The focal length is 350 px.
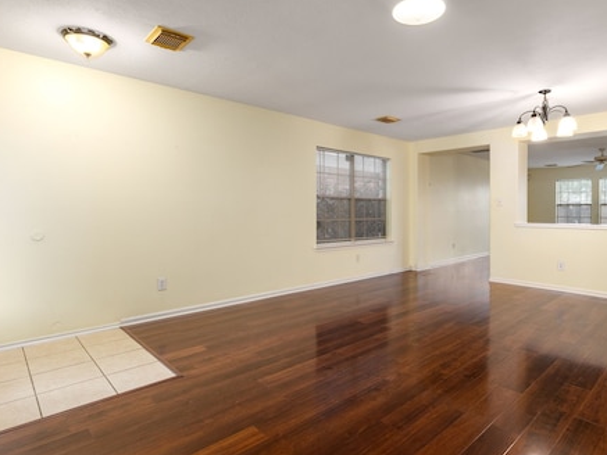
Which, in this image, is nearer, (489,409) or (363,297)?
(489,409)

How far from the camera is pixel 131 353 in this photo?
3090 mm

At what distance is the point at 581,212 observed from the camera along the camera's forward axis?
30.9 feet

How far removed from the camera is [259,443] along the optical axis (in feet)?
6.06

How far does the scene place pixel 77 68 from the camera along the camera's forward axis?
3394mm

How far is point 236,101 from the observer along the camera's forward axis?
4.32 meters

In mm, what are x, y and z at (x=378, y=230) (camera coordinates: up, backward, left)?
(-43, -6292, -1401)

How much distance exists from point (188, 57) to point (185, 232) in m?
1.86

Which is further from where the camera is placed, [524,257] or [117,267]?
[524,257]

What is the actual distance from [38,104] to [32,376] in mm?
2231

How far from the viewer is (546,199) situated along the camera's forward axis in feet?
32.9

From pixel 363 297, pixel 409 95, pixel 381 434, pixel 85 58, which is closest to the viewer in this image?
pixel 381 434

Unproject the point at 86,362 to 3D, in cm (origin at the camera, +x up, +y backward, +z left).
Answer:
(-102, -293, 164)

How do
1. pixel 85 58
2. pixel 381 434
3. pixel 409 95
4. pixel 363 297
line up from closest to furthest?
1. pixel 381 434
2. pixel 85 58
3. pixel 409 95
4. pixel 363 297

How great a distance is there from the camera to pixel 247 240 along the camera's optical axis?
4542 mm

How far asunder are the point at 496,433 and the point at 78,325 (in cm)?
356

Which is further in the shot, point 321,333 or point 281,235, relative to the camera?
point 281,235

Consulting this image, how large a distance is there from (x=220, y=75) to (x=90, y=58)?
1.06 meters

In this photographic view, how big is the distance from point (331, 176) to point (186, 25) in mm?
3346

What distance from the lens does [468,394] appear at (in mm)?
2171

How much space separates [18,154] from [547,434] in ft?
14.1

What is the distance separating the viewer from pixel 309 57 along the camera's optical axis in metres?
2.96

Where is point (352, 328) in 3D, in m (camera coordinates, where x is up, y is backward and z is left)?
(-0.98, -3.48, -0.50)
